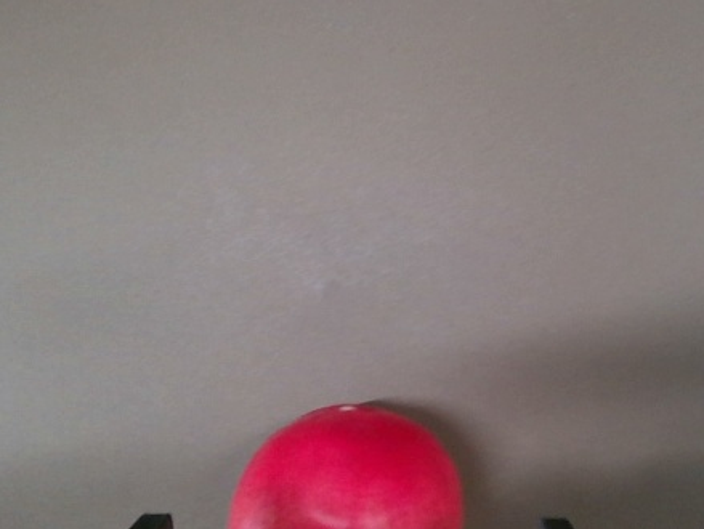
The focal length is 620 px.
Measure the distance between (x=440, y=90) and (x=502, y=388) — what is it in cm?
11.5

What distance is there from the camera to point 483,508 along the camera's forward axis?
226 millimetres

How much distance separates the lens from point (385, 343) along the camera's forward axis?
0.783ft

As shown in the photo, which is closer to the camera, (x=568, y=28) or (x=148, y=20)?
(x=568, y=28)

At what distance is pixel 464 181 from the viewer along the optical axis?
23.4cm

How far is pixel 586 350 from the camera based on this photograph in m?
0.219

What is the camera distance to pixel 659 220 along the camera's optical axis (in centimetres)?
21.4

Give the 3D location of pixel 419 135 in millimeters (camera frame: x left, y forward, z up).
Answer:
(-26, 240, 49)

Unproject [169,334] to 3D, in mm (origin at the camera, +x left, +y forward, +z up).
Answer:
(75, 263, -29)

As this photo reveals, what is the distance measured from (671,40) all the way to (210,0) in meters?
0.179

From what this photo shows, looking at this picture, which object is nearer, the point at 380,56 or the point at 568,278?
the point at 568,278

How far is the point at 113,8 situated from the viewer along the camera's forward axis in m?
0.276

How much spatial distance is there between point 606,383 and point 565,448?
2.8 cm

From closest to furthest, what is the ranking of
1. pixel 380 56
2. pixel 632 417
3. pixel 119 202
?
pixel 632 417
pixel 380 56
pixel 119 202

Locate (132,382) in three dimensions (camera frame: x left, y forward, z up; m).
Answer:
(0.092, 0.266, -0.050)

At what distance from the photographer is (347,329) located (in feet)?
0.797

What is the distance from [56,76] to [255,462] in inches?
7.60

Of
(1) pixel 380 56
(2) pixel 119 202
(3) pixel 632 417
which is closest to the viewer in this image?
(3) pixel 632 417

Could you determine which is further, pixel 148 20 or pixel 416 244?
pixel 148 20

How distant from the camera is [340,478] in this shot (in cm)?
17.2

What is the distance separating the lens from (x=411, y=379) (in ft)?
0.772

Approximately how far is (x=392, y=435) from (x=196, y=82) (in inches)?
6.53

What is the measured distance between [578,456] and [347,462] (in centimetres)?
9.5
